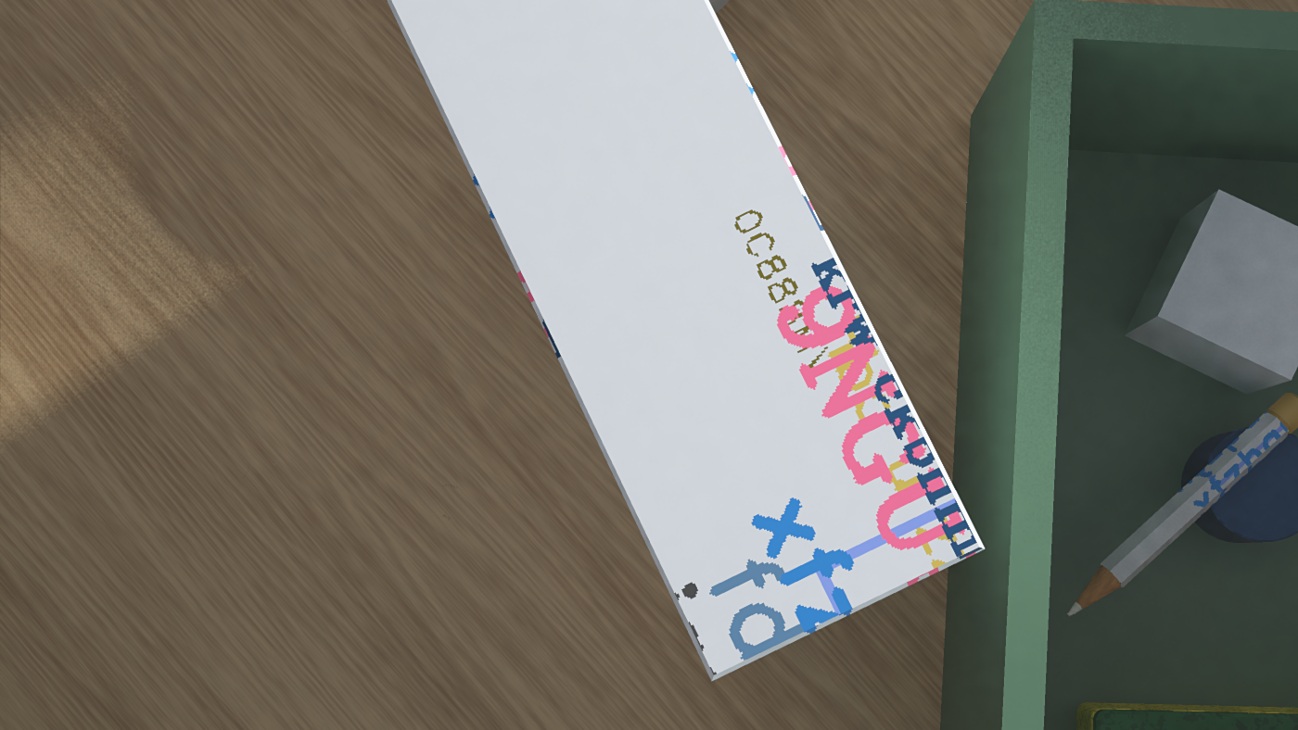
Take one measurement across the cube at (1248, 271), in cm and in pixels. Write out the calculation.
True size ≈ 5.7 cm
Opposite edges: (1200, 372), (1275, 216)
Size in the image = √((1275 − 1200)² + (372 − 216)²) = 173 px
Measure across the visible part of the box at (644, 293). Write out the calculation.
True size ≈ 5.3 cm
Opposite edges: (549, 340), (815, 212)
Size in the image = √((815 − 549)² + (340 − 212)²) = 295 px
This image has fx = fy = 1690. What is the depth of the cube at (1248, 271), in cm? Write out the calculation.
Distance from the camera = focal length × true size / size in the image = 1690 × 5.7 / 173 = 55.7 cm
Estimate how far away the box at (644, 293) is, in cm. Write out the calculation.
Distance from the camera = focal length × true size / size in the image = 1690 × 5.3 / 295 = 30.4 cm
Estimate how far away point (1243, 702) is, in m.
0.54
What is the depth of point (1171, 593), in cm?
54.6
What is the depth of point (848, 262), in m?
0.57
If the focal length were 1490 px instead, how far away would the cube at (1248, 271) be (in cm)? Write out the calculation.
Distance from the camera = focal length × true size / size in the image = 1490 × 5.7 / 173 = 49.1 cm
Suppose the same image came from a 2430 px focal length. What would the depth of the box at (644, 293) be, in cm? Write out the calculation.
Distance from the camera = focal length × true size / size in the image = 2430 × 5.3 / 295 = 43.7 cm
